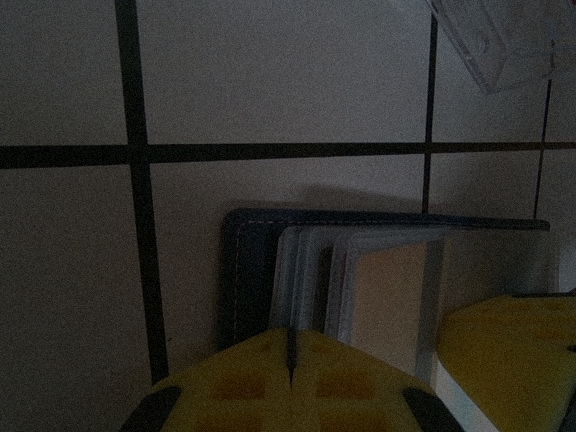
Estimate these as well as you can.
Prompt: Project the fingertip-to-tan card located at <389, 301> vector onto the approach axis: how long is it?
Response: 1.4 cm.

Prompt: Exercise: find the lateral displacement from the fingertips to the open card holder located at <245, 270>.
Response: 1.2 cm left.

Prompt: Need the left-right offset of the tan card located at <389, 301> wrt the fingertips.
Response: 2.9 cm right.

